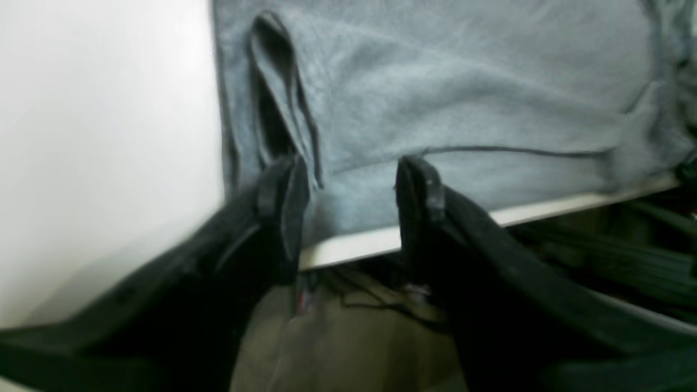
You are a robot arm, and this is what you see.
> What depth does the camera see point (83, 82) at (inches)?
4.3 inches
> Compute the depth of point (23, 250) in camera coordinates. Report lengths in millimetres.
106 millimetres
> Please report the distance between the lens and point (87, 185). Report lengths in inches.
4.4 inches
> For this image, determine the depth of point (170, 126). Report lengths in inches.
4.9 inches
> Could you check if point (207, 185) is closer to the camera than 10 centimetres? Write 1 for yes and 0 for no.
0
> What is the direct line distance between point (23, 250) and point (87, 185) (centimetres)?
3.1 centimetres
